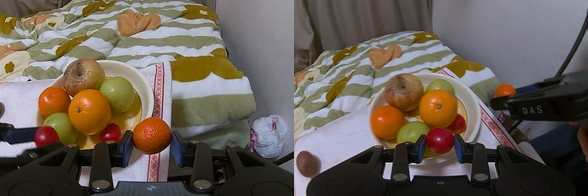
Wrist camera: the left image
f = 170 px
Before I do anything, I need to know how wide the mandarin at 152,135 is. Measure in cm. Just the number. 3.1
